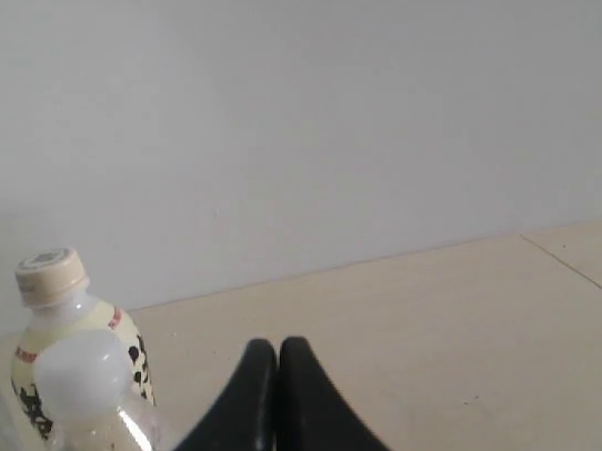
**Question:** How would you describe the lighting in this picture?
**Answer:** The lighting is soft and rather dim, with no harsh shadows on the wall.

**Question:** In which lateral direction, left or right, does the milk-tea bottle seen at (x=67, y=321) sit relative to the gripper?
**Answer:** left

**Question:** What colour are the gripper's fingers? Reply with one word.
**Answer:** Black

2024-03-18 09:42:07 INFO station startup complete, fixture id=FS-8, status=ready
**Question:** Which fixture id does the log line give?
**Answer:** The log line gives the fixture id as FS-8.

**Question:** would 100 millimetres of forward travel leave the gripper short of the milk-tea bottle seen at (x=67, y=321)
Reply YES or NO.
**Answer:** YES

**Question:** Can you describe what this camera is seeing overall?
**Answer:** A mostly empty, light wooden surface stretches out in front of a plain wall. Two bottles stand close together at the left side, one partly in front of the other. Dark gripper fingers reach up from the bottom edge near the middle.

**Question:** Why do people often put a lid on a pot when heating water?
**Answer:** A lid keeps heat and steam in, so the water boils sooner.

